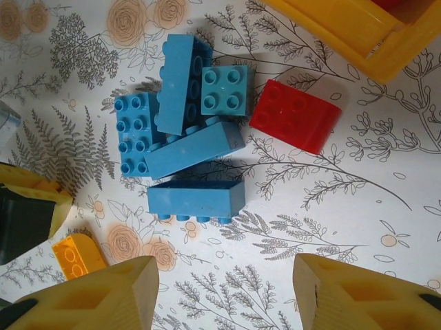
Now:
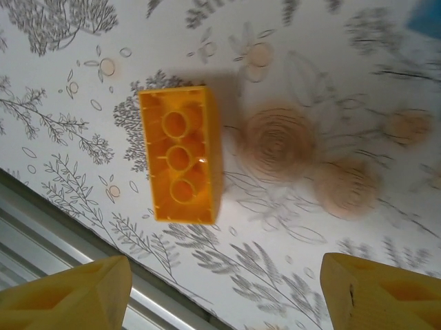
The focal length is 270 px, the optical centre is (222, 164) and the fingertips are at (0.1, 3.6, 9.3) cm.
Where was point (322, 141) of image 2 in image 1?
[138, 234]
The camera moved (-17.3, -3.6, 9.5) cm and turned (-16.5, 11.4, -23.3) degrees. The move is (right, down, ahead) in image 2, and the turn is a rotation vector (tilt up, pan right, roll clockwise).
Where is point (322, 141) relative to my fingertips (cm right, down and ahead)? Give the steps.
In image 1: (138, 234)
Lens distortion: small
With the camera's turn undone = (138, 234) rotated by (16.5, -11.4, 23.3) degrees = (70, 106)
Disparity in x = 70 − 322 = -252 px
Pixels from centre = 70 − 222 = -152 px
Depth = (focal length × move right − pixels from centre × move ahead) ÷ disparity = (270 × (-17.3) − (-152) × 9.5) ÷ (-252) = (-4671 − (-1444)) ÷ (-252) = -3227 ÷ (-252) = 12.8 cm
Right of the camera = (x − centre x) × depth ÷ focal length = (322 − 222) × 12.8 ÷ 270 = 4.7 cm
Down from the camera = (y − centre y) × depth ÷ focal length = (141 − 164) × 12.8 ÷ 270 = -1.1 cm
Offset = (right, down, depth) − fingertips = (4.7, -1.1, 12.8) − (0.1, 3.6, 9.3) = (4.6, -4.7, 3.5) cm
Is that point where the fingertips would close? no
